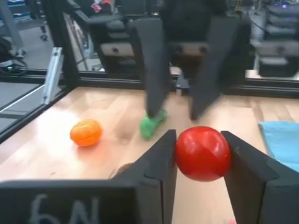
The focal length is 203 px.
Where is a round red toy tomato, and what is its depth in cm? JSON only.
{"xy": [202, 153], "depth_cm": 8.5}
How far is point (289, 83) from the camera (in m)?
0.53
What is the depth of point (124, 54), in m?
0.18
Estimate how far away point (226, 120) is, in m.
0.42
